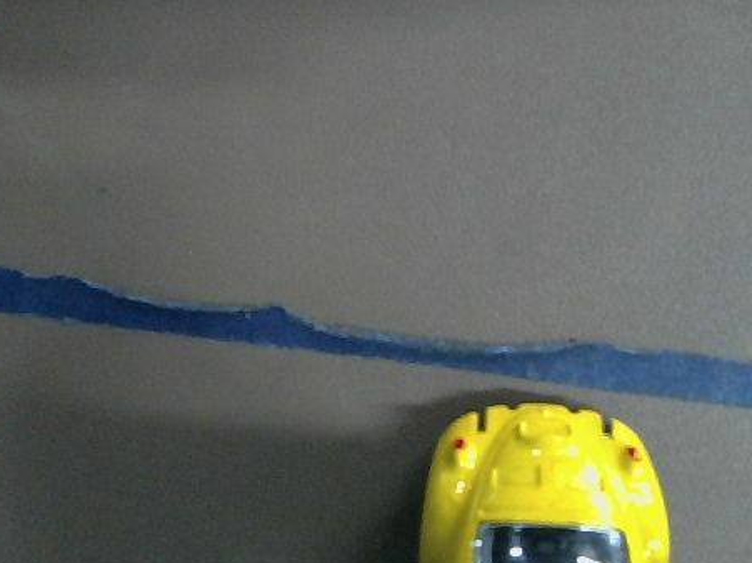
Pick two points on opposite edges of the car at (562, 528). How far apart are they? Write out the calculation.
True span: about 4.5 cm
Endpoints: (421, 528), (667, 528)
Span in pixels = 667 - 421 = 246 px
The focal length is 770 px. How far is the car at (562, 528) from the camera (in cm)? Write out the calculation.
Depth = focal length * true span / span in pixels = 770 * 4.5 / 246 = 14.1 cm
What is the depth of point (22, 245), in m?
0.17
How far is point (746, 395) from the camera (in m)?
0.16
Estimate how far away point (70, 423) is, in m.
0.17
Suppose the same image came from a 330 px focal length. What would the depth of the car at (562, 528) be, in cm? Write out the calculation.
Depth = focal length * true span / span in pixels = 330 * 4.5 / 246 = 6.0 cm
